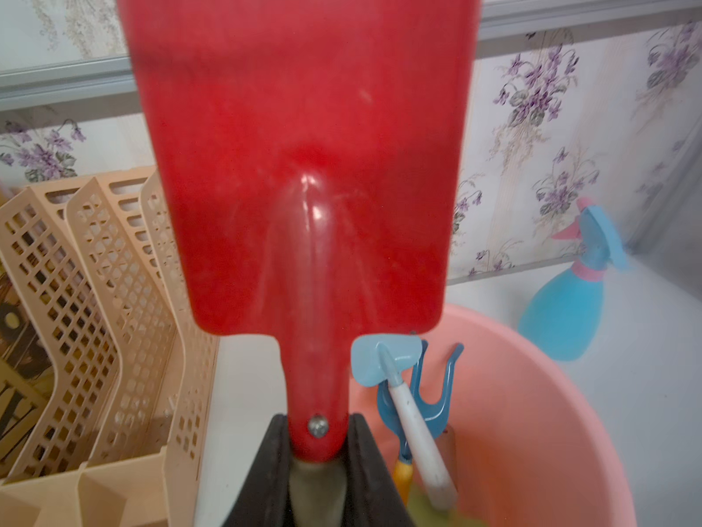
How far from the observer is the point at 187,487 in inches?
12.27

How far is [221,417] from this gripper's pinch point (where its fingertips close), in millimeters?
378

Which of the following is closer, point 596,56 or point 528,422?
point 528,422

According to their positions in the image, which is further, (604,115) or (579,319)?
(604,115)

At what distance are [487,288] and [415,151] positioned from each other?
0.563 meters

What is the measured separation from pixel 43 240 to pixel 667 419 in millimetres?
804

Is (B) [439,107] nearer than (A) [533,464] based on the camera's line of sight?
Yes

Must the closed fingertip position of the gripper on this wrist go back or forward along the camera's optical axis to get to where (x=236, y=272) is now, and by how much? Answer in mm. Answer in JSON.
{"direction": "back", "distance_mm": 25}

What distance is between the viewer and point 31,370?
1.036 ft

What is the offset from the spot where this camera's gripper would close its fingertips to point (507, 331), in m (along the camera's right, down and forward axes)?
(0.142, 0.005, 0.173)

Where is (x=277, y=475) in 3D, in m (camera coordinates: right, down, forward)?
(-0.015, 0.041, 0.061)

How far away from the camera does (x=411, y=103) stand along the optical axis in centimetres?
6.2

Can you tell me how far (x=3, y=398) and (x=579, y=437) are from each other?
53.3 cm

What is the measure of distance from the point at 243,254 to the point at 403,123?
0.045 metres

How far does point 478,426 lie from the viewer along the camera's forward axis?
0.295 metres

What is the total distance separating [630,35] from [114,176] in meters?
0.708

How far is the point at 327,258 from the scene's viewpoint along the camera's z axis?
6.8 centimetres

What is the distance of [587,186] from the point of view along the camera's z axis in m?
0.575

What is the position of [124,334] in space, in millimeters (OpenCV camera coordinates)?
(-296, 87, 358)

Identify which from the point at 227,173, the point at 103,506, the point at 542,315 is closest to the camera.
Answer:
the point at 227,173

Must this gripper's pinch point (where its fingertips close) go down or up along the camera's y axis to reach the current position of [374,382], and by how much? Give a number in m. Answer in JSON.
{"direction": "down", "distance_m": 0.055}

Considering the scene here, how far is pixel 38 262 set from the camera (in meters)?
0.328

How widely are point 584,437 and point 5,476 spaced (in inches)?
21.13

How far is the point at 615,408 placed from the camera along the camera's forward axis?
41.4cm

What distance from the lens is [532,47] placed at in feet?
1.379

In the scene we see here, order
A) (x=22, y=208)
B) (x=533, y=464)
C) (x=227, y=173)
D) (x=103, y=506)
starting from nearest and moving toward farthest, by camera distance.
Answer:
(x=227, y=173) < (x=533, y=464) < (x=103, y=506) < (x=22, y=208)

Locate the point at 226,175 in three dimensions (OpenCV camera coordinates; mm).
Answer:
(-28, -18, 63)
